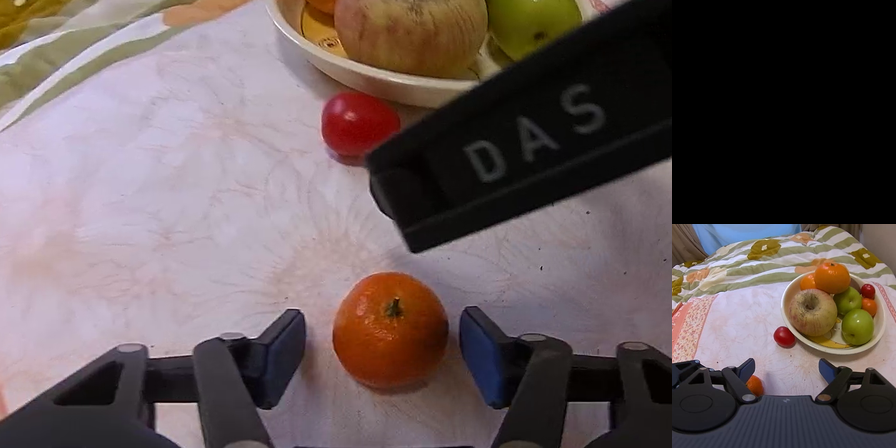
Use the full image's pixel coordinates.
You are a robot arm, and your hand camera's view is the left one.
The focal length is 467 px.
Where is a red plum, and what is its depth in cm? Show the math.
Pixel: (360, 122)
Opposite edges: (325, 143), (382, 101)
Apparent size = √((382 − 325)² + (143 − 101)²) = 71 px
True size ≈ 3.2 cm
Distance from the camera = focal length × true size ÷ apparent size = 467 × 3.2 ÷ 71 = 21.0 cm
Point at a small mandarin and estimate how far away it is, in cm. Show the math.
Pixel: (389, 328)
Opposite edges: (363, 384), (418, 281)
Apparent size = √((418 − 363)² + (384 − 281)²) = 117 px
True size ≈ 3.9 cm
Distance from the camera = focal length × true size ÷ apparent size = 467 × 3.9 ÷ 117 = 15.6 cm
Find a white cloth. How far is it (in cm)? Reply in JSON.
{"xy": [140, 187], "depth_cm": 20.3}
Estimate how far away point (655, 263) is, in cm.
19.1
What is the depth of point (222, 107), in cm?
23.2
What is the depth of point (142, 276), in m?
0.177
